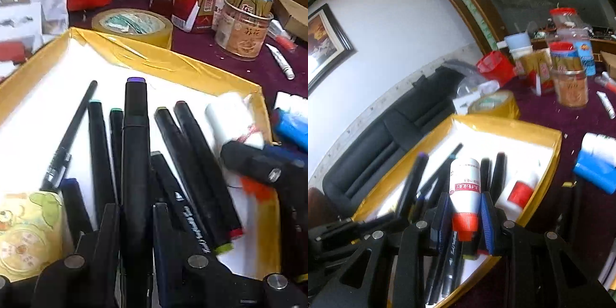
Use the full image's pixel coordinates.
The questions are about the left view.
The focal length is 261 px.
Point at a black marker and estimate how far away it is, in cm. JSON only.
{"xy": [135, 163], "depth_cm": 12.8}
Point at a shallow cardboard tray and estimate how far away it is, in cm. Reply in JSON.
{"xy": [192, 65], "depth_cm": 27.1}
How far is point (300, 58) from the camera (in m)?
0.437
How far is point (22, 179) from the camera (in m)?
0.182
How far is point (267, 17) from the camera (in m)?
0.331
